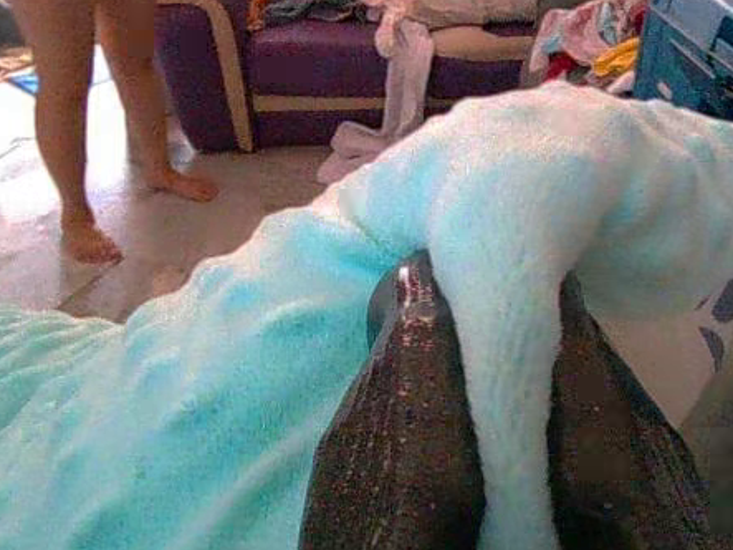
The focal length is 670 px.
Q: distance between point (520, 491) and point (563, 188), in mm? 37mm
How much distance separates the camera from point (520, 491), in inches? 2.5in
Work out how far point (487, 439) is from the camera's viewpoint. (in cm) 6.4cm
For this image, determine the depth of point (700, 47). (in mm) 806mm
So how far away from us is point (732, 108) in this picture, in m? 0.740m
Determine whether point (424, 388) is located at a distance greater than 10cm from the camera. No
